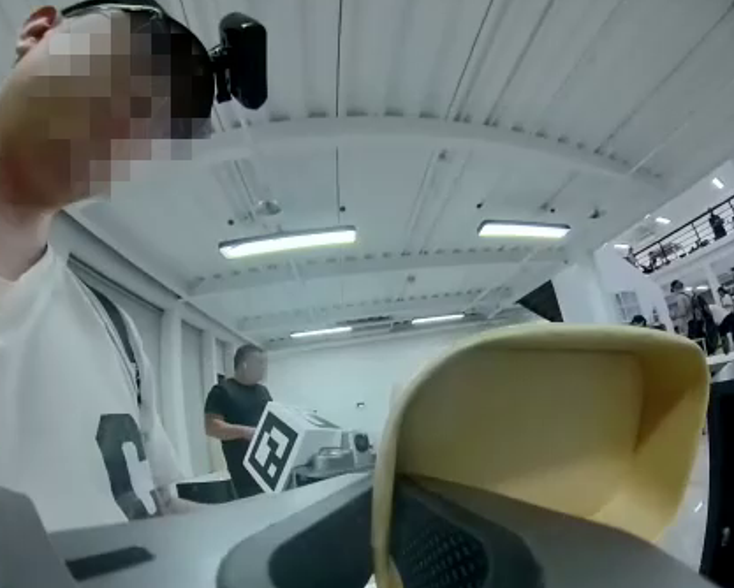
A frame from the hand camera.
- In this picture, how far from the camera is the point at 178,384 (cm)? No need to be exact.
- 234 cm
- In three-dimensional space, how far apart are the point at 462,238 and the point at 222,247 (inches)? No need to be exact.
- 101 in
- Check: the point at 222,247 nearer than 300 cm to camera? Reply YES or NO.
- YES
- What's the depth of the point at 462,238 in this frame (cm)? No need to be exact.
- 313 cm
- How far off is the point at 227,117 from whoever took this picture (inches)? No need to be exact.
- 55 in
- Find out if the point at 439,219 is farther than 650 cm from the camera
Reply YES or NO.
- NO
